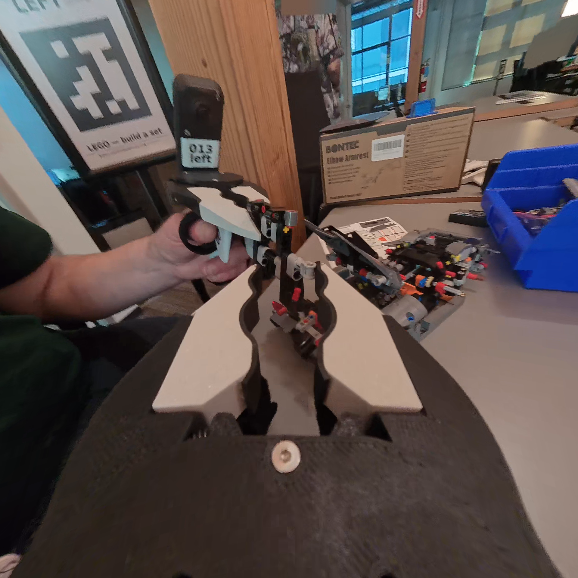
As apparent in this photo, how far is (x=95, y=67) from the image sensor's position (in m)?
0.47

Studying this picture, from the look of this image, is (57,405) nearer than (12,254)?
Yes

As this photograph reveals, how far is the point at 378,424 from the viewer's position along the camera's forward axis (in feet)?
0.20

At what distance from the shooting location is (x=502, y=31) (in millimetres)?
4366

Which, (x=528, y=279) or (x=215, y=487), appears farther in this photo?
(x=528, y=279)

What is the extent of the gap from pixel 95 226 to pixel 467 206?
8.838 feet

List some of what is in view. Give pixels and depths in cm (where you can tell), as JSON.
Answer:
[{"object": "wooden post", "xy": [235, 93], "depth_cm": 46.2}, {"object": "grey table", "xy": [469, 390]}, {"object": "large car model", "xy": [421, 281], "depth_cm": 27.2}, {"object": "sticker sheet", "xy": [375, 231], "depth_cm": 44.8}, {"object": "cardboard box", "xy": [396, 156], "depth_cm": 49.9}]

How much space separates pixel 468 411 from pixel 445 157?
0.58 m

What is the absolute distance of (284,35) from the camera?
51.36 inches

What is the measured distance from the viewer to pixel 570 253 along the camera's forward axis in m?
0.23

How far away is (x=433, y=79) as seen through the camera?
492.6 centimetres

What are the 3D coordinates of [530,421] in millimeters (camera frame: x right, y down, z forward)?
(171, 93, 171)

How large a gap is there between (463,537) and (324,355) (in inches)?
1.78

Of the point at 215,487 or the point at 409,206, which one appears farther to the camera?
the point at 409,206

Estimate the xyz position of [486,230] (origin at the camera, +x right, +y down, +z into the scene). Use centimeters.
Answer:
(31.3, -9.2, 38.4)

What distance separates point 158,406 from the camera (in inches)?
2.45

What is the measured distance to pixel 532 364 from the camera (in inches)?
8.02

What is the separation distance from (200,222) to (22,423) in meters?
0.27
